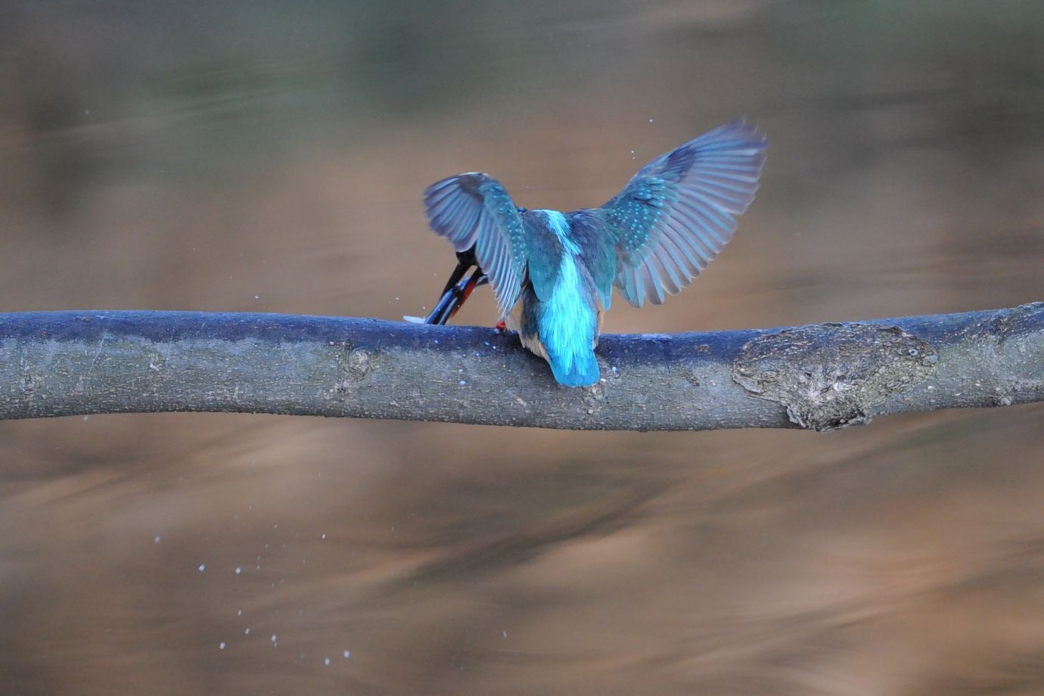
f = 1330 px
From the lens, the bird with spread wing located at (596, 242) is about 50.9 cm away.
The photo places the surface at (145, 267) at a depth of 70.3 cm.
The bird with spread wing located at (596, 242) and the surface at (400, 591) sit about 25.7 cm from each other.
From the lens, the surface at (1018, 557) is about 67.7 cm away.
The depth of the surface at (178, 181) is 71.0 cm.
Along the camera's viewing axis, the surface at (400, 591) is 68.4 cm out.
